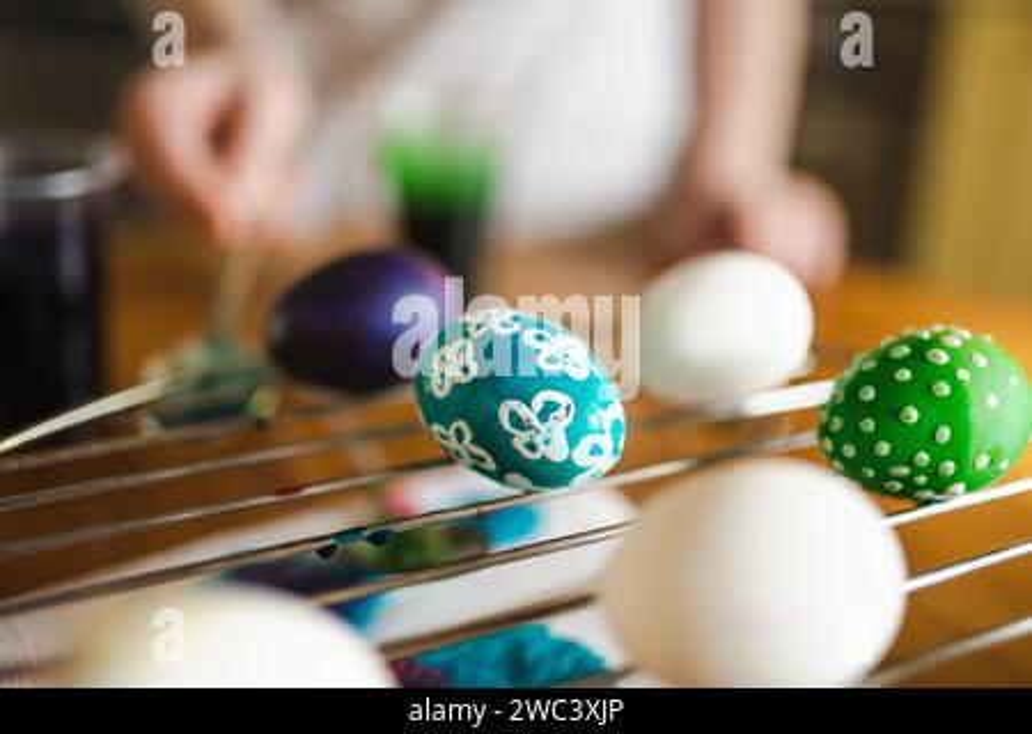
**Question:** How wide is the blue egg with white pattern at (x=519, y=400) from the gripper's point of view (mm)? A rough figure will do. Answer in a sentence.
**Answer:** A gripper closing on the blue egg with white pattern at (x=519, y=400) needs an opening of about 49 millimetres.

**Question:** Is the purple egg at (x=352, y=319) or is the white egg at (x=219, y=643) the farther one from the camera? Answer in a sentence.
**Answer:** Out of the purple egg at (x=352, y=319) and the white egg at (x=219, y=643), the one further from the camera is the purple egg.

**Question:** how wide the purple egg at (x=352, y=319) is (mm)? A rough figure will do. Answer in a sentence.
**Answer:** The real width of the purple egg at (x=352, y=319) is roughly 50 millimetres.

